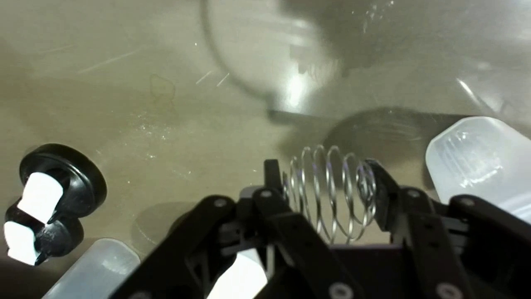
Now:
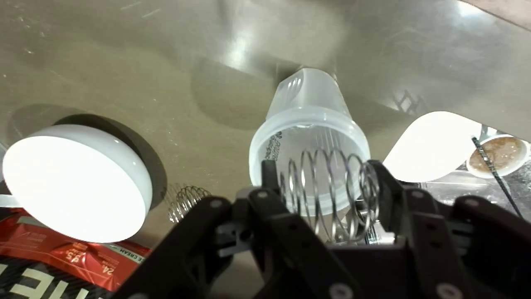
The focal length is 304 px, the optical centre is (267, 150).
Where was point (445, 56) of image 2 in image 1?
out of view
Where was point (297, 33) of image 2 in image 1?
[452, 80]
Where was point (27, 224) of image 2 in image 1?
out of view
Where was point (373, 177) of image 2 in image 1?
on the gripper
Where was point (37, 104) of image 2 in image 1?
[160, 204]
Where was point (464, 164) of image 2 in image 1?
out of view
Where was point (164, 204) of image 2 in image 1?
hidden
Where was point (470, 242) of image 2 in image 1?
on the gripper
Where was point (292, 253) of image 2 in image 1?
on the gripper
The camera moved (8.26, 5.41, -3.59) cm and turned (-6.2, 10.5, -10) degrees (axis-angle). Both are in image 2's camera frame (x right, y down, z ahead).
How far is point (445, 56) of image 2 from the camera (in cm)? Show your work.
In image 1: out of view, so can't triangulate
Depth: about 29.8 cm
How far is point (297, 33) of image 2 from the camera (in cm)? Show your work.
In image 1: (452, 80)
Lens distortion: small
With the camera's turn undone = (452, 80) rotated by (6.2, -10.5, 10) degrees = (397, 79)
Shift in x = 397 - 297 = 100 px
Pixels from centre = 397 - 267 = 130 px
Depth = (focal length * move right - pixels from centre * move ahead) / shift = (304 * 8.26 - 130 * (-3.59)) / 100 = (2511.04 - (-466.7)) / 100 = 2977.74 / 100 = 29.8 cm
